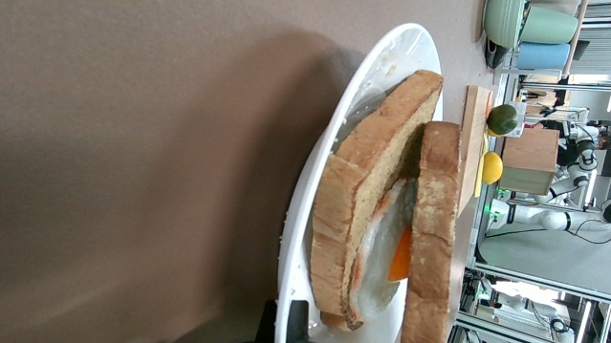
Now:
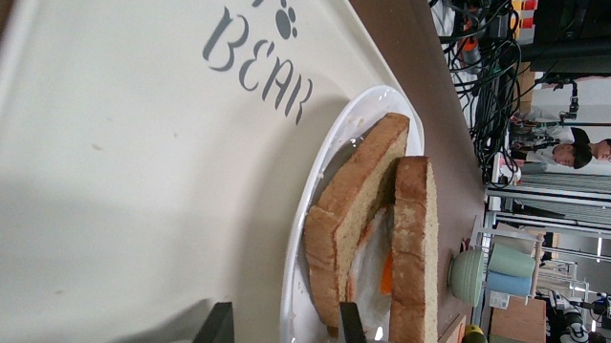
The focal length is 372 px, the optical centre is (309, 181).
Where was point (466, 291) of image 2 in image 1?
[502, 27]
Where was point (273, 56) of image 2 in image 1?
out of view
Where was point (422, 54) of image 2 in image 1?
out of view
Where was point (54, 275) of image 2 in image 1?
out of view
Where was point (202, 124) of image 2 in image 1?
out of view
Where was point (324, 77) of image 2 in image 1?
out of view
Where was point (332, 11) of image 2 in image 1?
out of view
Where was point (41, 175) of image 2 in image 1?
out of view
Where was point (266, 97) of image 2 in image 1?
out of view
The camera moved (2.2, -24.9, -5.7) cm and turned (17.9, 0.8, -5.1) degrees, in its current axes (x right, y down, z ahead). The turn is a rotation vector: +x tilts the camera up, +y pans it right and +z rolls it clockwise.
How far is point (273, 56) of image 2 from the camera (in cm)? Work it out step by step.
Same point in image 1: out of view, so can't triangulate
Depth ~ 18.4 cm
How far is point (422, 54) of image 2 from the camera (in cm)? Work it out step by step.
Same point in image 1: out of view, so can't triangulate
Depth ~ 42.8 cm
